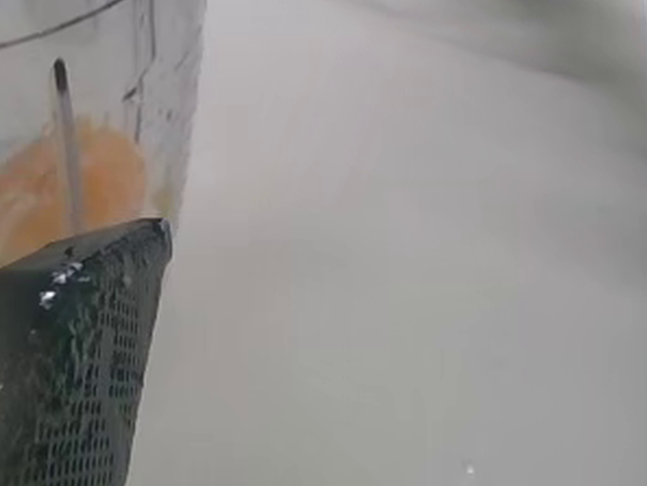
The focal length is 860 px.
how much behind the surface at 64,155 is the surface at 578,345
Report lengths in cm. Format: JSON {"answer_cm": 12.6}
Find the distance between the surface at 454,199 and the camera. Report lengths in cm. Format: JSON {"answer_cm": 34.0}
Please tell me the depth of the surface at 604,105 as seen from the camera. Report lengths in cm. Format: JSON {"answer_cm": 38.7}
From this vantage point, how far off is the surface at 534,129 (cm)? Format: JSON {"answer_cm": 37.2}
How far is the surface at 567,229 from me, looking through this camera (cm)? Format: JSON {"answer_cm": 33.7}
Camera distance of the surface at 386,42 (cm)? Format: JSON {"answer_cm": 39.8}
